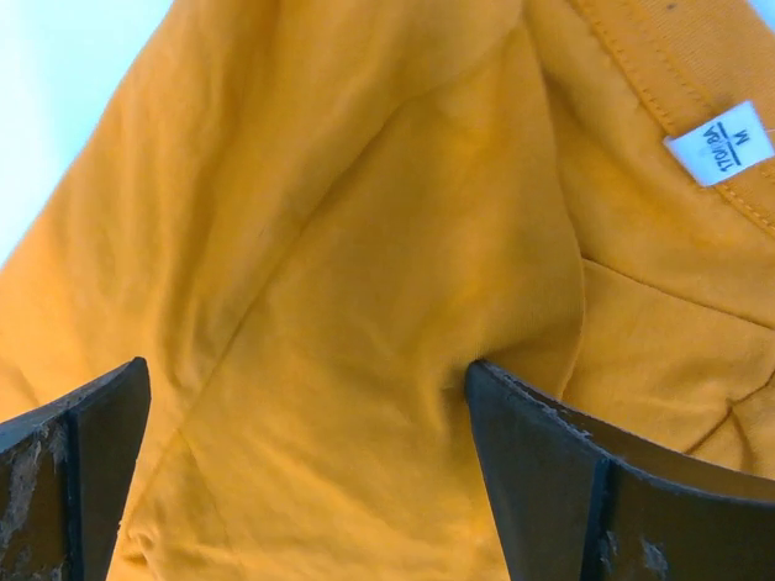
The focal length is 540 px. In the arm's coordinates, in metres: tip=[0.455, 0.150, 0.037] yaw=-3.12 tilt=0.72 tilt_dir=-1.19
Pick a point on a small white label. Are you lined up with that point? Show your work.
Small white label: pixel (717, 142)
Where the gripper would land if lowered straight down: (313, 367)
Gap right in the image ≈ 0.094 m
Gap up in the image ≈ 0.061 m
Image right, in the arm's axes = (cos(yaw), sin(yaw)) = (cos(-3.12), sin(-3.12)) = (-1.000, -0.022)
Image up, in the arm's axes = (-sin(yaw), cos(yaw)) = (0.022, -1.000)
Move = gap right × image right + gap up × image up = 0.094 × (-1.000, -0.022) + 0.061 × (0.022, -1.000) = (-0.093, -0.063) m
Goal = tip + move = (0.455, 0.150) + (-0.093, -0.063) = (0.362, 0.087) m
Distance to move = √((-0.093)² + (-0.063)²) = 0.112 m
Lined up (within 0.02 m)? 0.112 ≥ 0.02, so no
